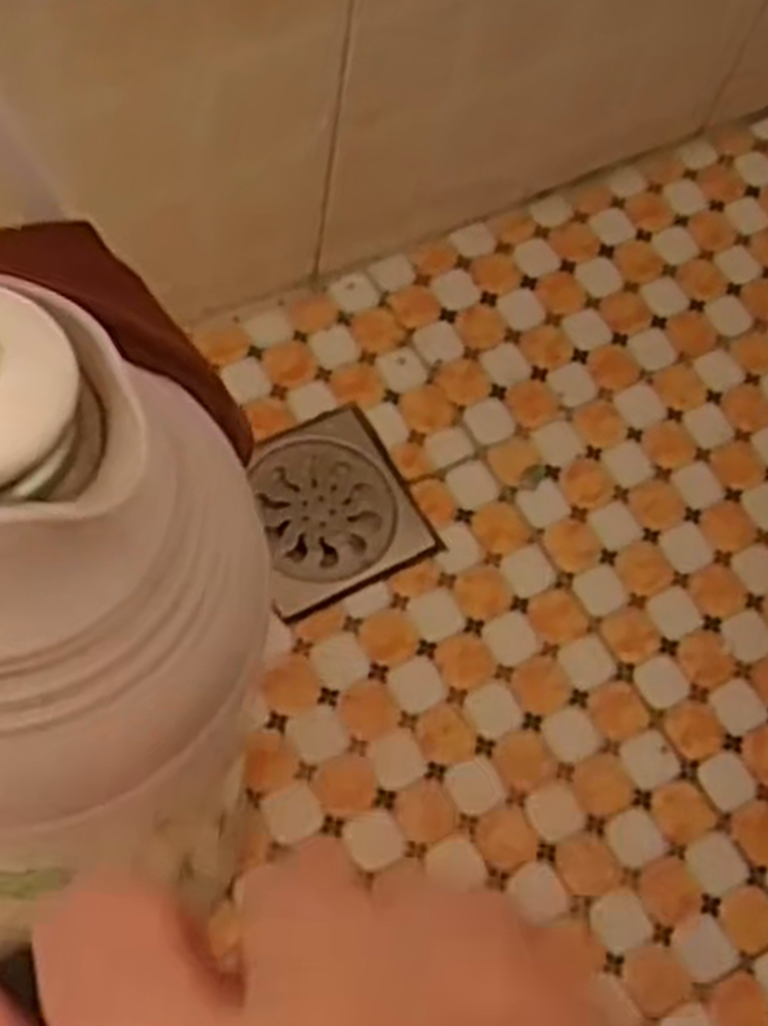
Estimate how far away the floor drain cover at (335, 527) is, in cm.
69.9
